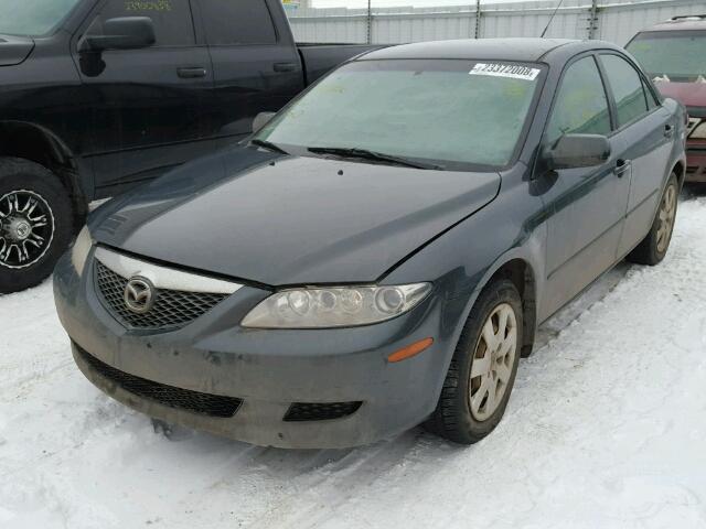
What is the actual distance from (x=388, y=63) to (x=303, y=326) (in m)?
2.05

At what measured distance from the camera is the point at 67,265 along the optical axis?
9.69ft

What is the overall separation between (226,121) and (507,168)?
2767 mm

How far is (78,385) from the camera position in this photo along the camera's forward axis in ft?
10.6

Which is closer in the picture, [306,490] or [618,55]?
[306,490]

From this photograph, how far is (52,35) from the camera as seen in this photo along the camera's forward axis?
434 centimetres

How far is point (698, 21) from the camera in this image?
8.67 m

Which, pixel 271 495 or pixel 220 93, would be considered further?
pixel 220 93

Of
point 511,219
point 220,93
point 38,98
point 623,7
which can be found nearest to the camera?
point 511,219

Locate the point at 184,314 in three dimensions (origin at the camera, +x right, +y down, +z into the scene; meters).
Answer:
(-0.57, 0.17, 2.39)

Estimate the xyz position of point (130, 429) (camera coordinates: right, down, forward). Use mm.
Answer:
(-896, 665, 2865)

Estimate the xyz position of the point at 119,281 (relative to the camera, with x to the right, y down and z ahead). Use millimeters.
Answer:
(-853, 62, 2598)

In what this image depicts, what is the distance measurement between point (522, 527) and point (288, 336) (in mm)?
1013

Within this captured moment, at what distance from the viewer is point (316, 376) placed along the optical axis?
229cm

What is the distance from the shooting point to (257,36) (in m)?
5.51

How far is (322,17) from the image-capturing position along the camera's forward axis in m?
18.8

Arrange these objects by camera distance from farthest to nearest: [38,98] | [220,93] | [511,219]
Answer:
[220,93], [38,98], [511,219]

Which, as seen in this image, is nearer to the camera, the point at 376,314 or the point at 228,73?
the point at 376,314

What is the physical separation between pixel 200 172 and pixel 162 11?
2.20 metres

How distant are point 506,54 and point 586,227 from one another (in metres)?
0.97

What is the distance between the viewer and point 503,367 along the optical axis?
9.58 feet

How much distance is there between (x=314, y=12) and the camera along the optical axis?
19.0 metres

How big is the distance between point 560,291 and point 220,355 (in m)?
1.80
